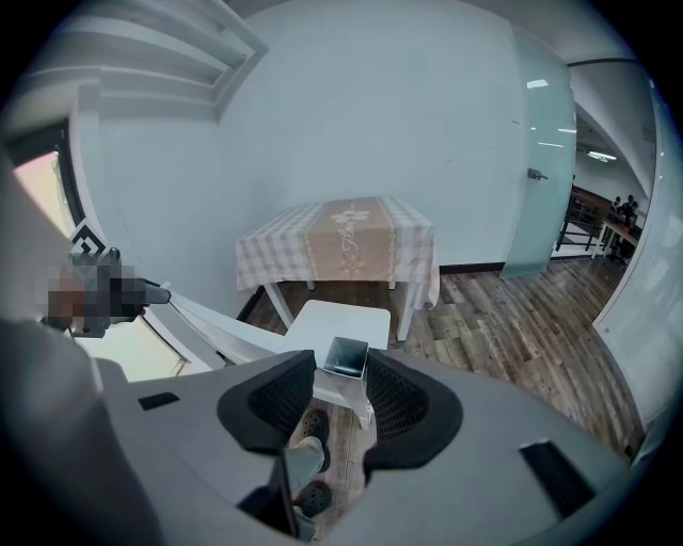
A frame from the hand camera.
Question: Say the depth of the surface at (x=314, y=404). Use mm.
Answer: 692 mm or so.

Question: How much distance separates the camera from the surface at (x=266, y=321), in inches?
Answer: Depth: 47.6 in.

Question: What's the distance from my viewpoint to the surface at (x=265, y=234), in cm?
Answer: It's roughly 63.6 cm from the lens.

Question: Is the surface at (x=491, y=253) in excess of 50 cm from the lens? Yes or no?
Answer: Yes.

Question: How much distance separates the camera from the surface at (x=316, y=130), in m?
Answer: Roughly 0.863 m from the viewpoint.

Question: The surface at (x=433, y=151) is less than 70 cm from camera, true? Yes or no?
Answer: No.

